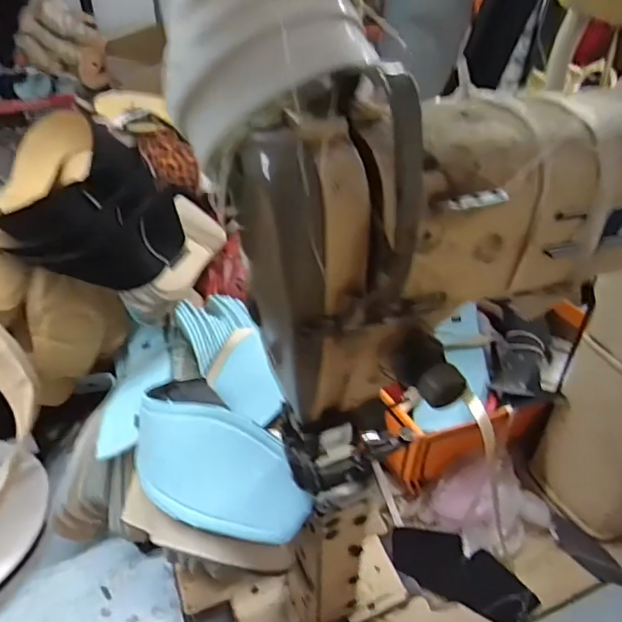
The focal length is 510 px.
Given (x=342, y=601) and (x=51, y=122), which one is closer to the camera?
(x=342, y=601)

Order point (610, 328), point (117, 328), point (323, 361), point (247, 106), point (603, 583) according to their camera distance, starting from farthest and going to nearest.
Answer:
point (117, 328) → point (603, 583) → point (610, 328) → point (323, 361) → point (247, 106)

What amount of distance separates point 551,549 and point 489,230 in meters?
0.402

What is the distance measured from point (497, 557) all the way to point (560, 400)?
0.158 m

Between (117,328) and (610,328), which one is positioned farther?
(117,328)

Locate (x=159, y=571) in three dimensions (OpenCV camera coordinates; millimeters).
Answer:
(-138, 238, 467)

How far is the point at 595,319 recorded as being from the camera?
42.4 cm

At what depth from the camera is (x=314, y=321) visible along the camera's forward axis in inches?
8.49

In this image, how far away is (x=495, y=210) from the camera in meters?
0.213

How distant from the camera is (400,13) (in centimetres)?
99.1

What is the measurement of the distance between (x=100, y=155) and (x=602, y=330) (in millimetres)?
480

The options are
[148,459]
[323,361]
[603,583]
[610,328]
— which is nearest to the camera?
[323,361]

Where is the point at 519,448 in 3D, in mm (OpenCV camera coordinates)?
(224, 147, 549)

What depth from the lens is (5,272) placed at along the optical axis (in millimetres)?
524

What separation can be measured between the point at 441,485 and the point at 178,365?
0.293 metres

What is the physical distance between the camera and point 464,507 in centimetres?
49.6

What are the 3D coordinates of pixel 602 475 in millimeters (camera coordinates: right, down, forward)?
(263, 149, 463)

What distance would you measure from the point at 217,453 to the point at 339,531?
97mm

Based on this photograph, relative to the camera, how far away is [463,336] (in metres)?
0.606

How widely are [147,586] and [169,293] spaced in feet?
0.893

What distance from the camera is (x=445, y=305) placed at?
23.6 centimetres

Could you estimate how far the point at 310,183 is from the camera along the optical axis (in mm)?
184

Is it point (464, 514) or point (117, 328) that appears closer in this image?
point (464, 514)
